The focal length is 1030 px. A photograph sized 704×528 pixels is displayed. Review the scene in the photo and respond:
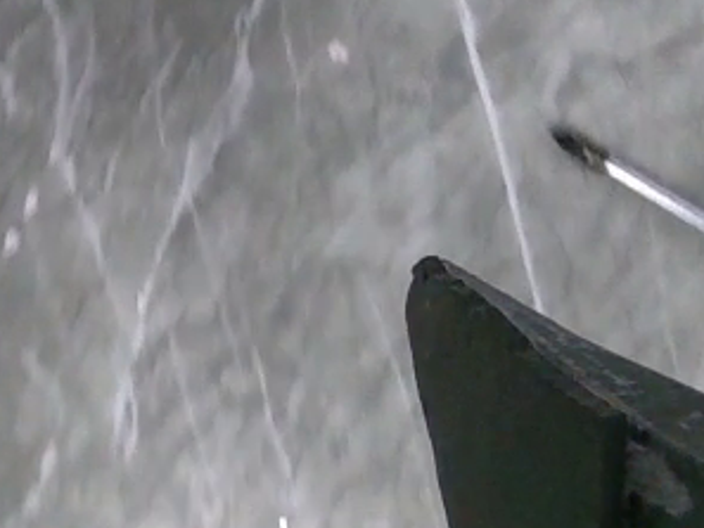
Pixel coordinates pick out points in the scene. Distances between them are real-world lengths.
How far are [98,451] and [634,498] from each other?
0.189 metres

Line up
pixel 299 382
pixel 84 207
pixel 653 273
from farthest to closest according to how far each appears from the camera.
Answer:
pixel 653 273 > pixel 299 382 > pixel 84 207

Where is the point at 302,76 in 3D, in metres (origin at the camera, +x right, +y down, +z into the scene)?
(-0.013, -0.047, 0.254)

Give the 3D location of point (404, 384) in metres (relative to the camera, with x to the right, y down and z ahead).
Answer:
(0.012, 0.030, 0.275)

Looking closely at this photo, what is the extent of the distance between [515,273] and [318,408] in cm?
6.2

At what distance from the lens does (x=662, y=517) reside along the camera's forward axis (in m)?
0.084

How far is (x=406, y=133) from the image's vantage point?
26.4 cm

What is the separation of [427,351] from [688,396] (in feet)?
0.153

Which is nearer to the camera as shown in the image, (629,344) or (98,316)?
(98,316)

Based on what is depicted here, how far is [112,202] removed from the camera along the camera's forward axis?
0.246m

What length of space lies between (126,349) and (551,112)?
0.124 meters

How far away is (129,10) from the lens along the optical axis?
0.785 ft

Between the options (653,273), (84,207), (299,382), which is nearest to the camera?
(84,207)

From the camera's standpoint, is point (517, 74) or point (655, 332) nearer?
point (517, 74)

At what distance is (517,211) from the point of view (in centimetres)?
27.6

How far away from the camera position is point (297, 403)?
267 mm

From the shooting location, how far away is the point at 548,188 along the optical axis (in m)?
0.277

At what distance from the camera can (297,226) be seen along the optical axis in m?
0.260

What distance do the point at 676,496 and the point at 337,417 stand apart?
192mm

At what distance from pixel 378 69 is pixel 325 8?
0.020m

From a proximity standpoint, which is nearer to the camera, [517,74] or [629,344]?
[517,74]

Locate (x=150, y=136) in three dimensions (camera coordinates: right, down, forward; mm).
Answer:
(-49, -31, 246)

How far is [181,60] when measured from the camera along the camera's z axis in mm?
245
